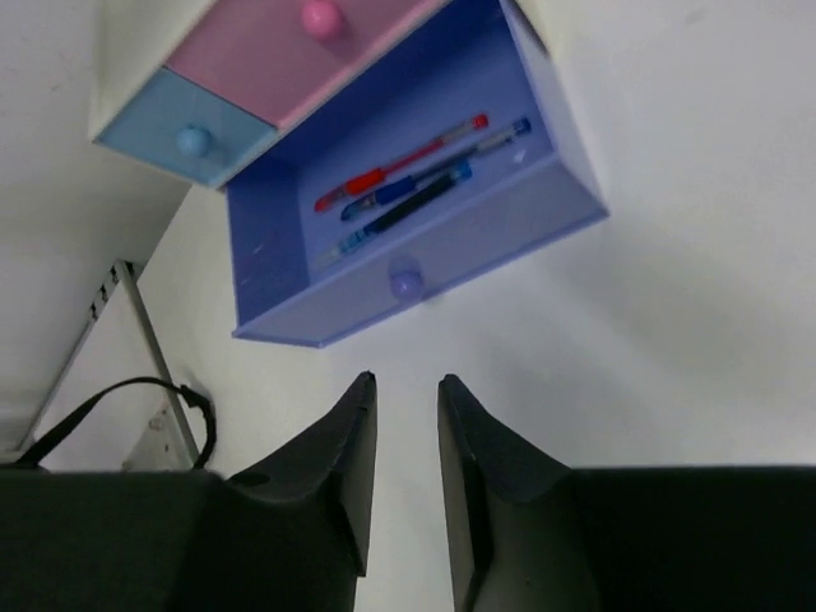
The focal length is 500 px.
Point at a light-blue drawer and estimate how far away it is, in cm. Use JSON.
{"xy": [180, 128], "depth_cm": 29.2}
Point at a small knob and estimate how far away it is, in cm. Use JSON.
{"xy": [315, 26], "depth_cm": 23.9}
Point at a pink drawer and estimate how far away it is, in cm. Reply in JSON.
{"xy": [253, 51], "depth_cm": 25.5}
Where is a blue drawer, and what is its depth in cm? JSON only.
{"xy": [466, 64], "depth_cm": 33.2}
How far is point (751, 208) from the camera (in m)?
0.223
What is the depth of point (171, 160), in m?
0.315
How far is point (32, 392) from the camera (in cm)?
69.8
